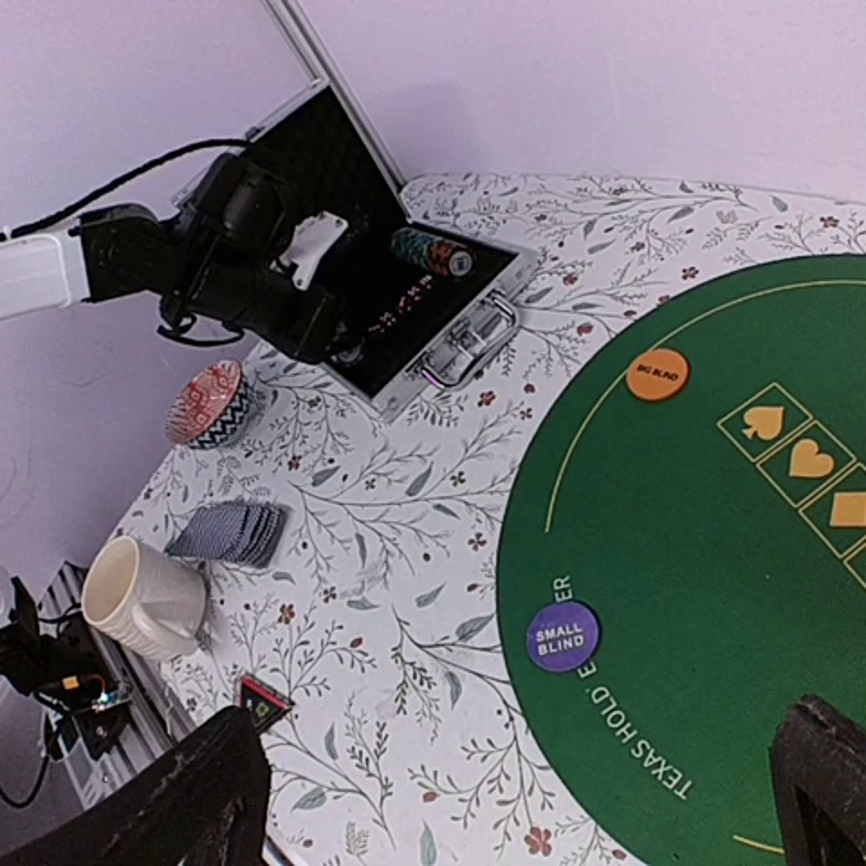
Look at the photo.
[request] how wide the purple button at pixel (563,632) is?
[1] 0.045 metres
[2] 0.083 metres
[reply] [1]
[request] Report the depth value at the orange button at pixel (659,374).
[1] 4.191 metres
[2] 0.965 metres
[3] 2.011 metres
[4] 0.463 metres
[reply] [4]
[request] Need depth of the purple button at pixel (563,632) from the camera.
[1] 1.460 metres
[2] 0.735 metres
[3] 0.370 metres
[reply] [3]
